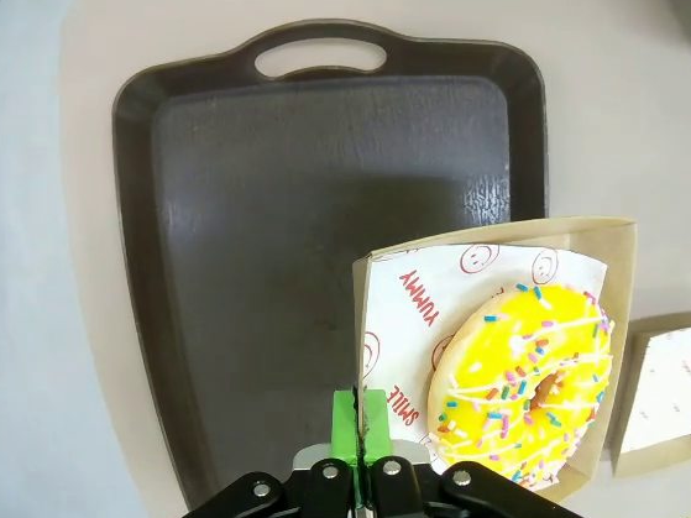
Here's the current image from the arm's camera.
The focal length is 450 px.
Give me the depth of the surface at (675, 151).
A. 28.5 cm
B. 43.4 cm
A.
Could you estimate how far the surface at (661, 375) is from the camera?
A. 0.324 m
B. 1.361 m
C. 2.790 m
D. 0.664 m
A.
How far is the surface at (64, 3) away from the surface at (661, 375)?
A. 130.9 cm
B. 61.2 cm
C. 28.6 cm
B.
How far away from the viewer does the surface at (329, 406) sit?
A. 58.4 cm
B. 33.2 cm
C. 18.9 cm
B.
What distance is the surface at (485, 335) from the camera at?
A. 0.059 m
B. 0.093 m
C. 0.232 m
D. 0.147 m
D.
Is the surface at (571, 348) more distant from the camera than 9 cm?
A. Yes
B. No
A.
